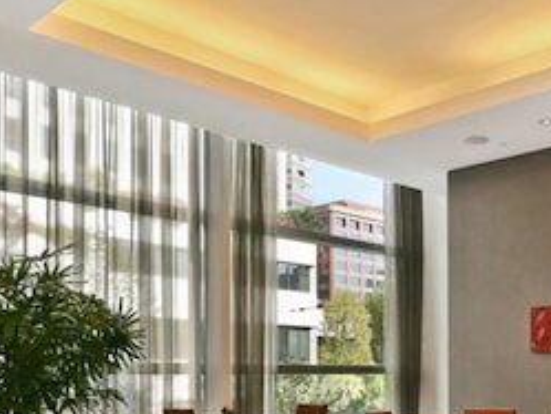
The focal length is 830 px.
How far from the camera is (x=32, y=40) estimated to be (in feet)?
18.4

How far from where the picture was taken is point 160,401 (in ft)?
26.6

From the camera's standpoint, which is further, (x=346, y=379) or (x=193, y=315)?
(x=346, y=379)

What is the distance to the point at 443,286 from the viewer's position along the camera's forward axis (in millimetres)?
10742

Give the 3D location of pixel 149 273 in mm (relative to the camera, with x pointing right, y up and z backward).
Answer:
(-1211, -655, -8243)

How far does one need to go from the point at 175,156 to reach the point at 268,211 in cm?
127

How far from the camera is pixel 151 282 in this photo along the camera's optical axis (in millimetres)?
8244

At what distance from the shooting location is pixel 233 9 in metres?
6.03

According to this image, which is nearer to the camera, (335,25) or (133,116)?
(335,25)

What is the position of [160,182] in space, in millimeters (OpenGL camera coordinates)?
(-1130, 234, -8496)

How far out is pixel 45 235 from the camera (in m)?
7.69

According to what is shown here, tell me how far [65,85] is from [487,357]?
4718mm

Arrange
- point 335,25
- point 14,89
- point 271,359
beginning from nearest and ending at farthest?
point 335,25
point 14,89
point 271,359

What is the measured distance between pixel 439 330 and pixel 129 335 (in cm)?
558

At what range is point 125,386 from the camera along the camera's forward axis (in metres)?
7.87

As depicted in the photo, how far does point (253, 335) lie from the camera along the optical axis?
892cm

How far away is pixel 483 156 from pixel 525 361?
206 centimetres

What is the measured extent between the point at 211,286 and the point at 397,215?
3.28 metres

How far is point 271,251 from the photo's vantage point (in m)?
9.27

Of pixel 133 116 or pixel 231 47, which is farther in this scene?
pixel 133 116

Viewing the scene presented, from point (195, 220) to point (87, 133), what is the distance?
1376 mm

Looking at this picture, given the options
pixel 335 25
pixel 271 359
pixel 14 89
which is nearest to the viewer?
pixel 335 25

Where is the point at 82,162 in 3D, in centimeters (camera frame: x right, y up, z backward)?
(-177, 40, -800)
